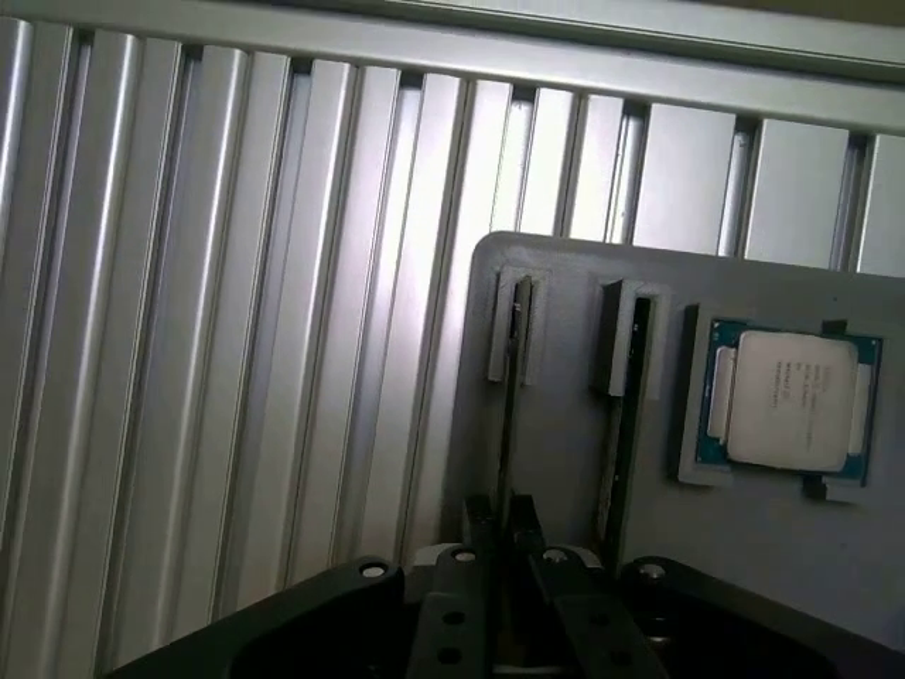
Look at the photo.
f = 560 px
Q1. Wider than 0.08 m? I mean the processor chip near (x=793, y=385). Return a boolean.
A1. false

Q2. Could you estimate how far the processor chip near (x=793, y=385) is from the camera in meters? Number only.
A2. 0.175

